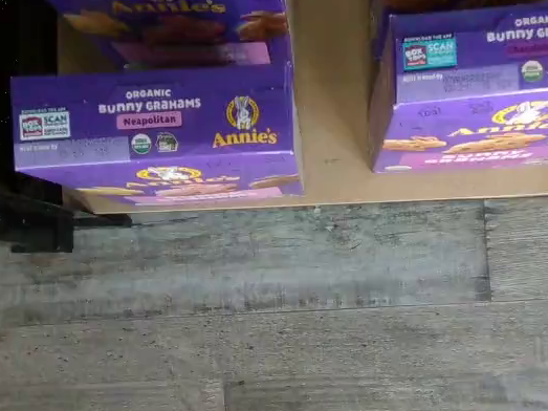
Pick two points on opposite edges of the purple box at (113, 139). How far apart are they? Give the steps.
Real span ≈ 13.5 cm
Endpoints: (15, 145), (293, 130)
Apparent span = √((293 − 15)² + (145 − 130)²) = 278 px
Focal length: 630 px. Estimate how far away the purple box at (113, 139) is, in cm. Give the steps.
Depth = focal length × real span ÷ apparent span = 630 × 13.5 ÷ 278 = 30.6 cm
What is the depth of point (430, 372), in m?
0.555
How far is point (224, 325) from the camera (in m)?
0.571
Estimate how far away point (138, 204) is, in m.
0.476
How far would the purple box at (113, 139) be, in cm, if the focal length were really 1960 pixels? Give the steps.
Depth = focal length × real span ÷ apparent span = 1960 × 13.5 ÷ 278 = 95.2 cm
